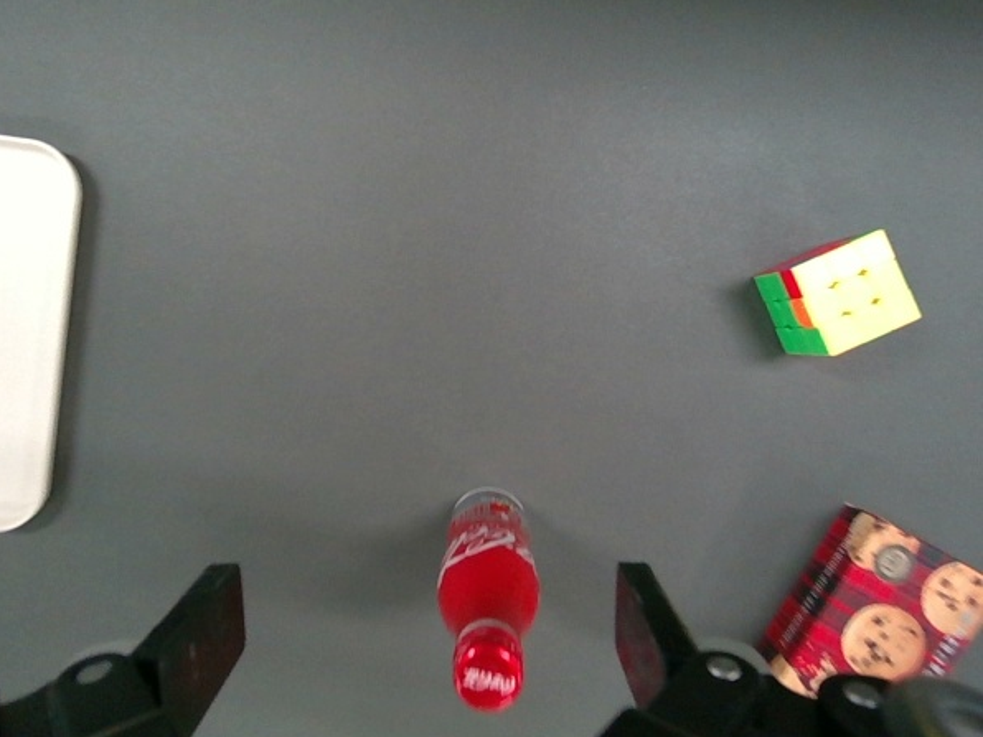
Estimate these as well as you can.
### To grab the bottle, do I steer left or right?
Right.

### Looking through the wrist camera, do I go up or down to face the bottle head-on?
Down.

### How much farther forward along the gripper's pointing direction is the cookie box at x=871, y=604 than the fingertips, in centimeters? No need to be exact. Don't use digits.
Twenty-two centimetres.

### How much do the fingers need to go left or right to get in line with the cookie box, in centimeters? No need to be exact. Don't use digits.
Twenty-six centimetres to the right.

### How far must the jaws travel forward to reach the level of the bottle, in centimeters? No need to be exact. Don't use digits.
Thirteen centimetres.

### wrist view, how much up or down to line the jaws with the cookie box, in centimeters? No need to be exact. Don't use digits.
Thirteen centimetres down.

